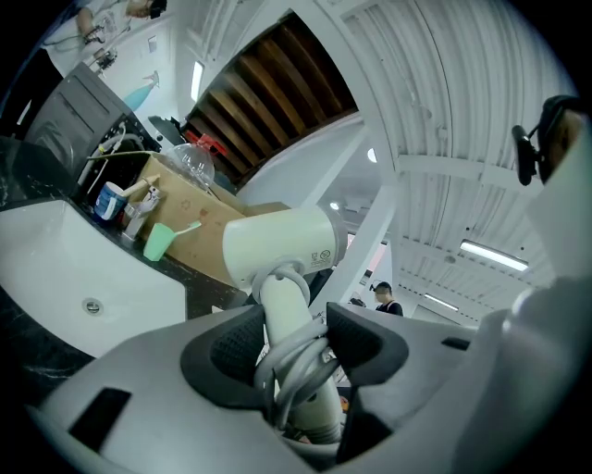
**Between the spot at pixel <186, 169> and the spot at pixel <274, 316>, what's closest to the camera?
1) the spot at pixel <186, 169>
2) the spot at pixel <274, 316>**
2

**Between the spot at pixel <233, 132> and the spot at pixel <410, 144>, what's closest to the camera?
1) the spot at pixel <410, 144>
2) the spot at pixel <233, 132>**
1

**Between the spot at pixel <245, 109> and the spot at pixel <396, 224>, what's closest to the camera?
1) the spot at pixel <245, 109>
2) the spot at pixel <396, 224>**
1

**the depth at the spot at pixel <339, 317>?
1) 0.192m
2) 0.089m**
2

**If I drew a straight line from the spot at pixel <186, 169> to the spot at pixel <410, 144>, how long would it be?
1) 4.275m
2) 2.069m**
2

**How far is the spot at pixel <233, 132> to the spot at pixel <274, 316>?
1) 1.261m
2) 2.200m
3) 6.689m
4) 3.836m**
2

